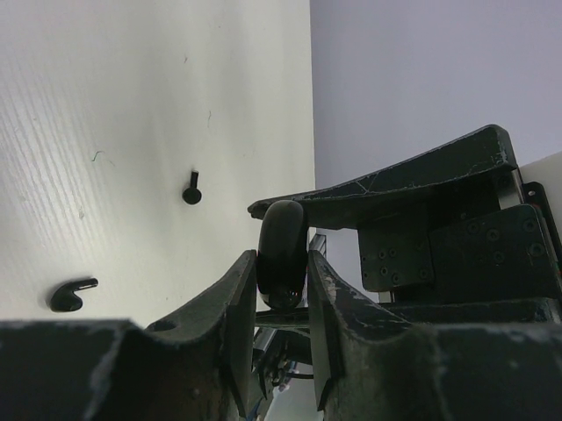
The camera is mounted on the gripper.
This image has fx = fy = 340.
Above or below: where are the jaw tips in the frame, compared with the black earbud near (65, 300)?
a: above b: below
a: above

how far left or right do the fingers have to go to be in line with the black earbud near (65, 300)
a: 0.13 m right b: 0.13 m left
b: 0.13 m left

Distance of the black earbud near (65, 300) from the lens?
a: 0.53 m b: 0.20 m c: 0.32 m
b: 0.20 m

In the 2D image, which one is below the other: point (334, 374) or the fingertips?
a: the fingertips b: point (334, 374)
b: point (334, 374)

